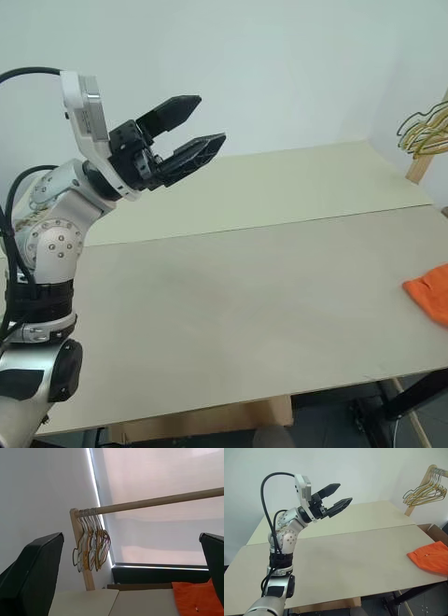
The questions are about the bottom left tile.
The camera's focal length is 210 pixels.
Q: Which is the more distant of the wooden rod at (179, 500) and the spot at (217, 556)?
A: the wooden rod at (179, 500)
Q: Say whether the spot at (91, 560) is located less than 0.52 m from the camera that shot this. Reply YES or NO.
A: NO
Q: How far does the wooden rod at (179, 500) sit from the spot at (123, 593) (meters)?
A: 0.390 m
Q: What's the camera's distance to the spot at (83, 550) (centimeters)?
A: 73.1 cm
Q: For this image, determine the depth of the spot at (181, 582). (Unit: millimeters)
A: 703 mm
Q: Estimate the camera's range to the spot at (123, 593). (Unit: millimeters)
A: 769 mm
